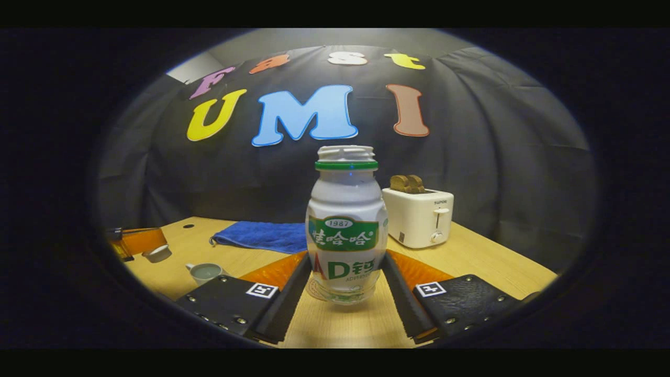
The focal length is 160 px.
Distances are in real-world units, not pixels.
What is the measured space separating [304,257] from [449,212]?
1.116 feet

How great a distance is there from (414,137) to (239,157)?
2.103ft

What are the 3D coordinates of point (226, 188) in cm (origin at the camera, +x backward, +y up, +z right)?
(-52.1, 5.7, -44.1)

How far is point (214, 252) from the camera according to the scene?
0.942 feet

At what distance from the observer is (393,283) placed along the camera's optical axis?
0.309ft

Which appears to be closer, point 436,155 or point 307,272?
point 307,272

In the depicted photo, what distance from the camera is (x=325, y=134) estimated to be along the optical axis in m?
0.468

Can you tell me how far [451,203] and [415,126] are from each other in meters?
0.344

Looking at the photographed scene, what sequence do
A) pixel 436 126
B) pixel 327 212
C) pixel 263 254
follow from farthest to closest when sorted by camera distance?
pixel 436 126
pixel 263 254
pixel 327 212

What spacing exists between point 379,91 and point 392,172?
1.180 feet

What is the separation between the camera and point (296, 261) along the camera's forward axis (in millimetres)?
121

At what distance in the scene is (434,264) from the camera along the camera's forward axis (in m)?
0.238

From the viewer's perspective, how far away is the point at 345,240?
3.88 inches

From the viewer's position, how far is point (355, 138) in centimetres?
47.1

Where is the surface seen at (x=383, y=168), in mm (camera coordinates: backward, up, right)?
(-493, 120, 158)

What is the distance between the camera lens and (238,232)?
14.64 inches

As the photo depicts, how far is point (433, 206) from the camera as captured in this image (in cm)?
29.1

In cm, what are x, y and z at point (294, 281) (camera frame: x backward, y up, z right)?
(-8.9, -6.0, -2.7)

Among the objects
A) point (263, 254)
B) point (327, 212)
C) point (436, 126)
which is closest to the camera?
point (327, 212)

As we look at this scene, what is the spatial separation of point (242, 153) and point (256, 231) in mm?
335

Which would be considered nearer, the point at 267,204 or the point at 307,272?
the point at 307,272

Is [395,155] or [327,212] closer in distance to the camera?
[327,212]

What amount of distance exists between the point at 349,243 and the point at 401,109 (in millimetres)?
573
